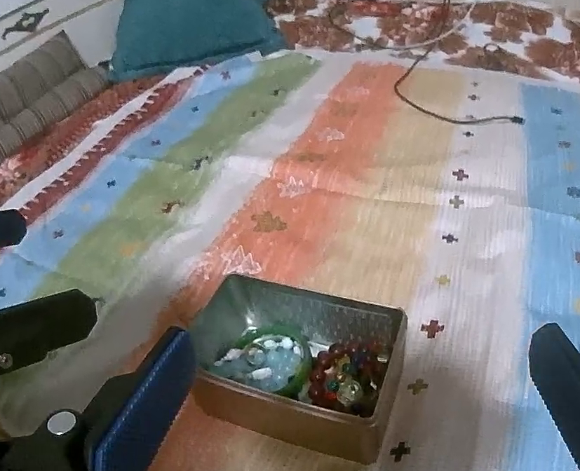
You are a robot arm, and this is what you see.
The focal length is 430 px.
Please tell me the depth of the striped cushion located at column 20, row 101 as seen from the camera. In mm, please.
748
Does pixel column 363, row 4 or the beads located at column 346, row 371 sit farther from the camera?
pixel column 363, row 4
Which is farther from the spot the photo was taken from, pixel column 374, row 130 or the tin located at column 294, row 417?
pixel column 374, row 130
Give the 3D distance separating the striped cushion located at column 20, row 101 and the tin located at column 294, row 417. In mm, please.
852
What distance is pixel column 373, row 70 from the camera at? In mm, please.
741
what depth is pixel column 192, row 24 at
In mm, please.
894
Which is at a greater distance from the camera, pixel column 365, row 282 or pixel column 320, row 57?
pixel column 320, row 57
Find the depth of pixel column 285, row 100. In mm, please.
686
